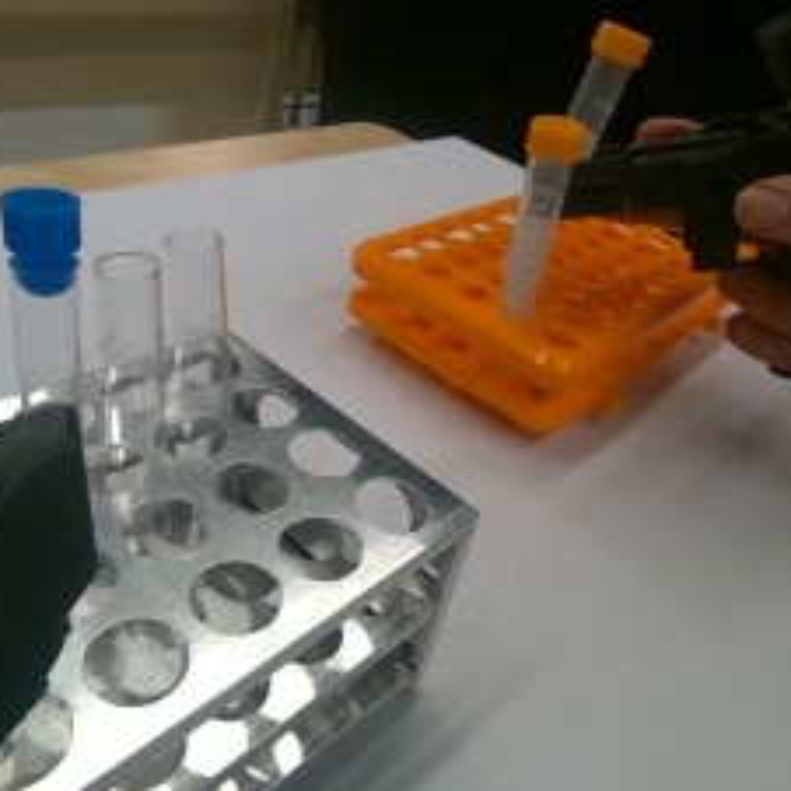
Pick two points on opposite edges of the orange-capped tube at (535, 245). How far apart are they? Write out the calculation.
Actual size ~ 8.1 cm
Edge pixels: (521, 320), (561, 118)
Size in pixels = sqrt((561 - 521)**2 + (320 - 118)**2) = 206 px
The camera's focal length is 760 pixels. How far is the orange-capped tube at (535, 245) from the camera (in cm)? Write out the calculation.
Depth = focal length * actual size / size in pixels = 760 * 8.1 / 206 = 29.9 cm
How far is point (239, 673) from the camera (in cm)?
14.1
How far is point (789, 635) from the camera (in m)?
0.276
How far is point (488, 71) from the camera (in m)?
1.366
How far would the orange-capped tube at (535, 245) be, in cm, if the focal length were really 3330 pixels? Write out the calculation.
Depth = focal length * actual size / size in pixels = 3330 * 8.1 / 206 = 130.9 cm
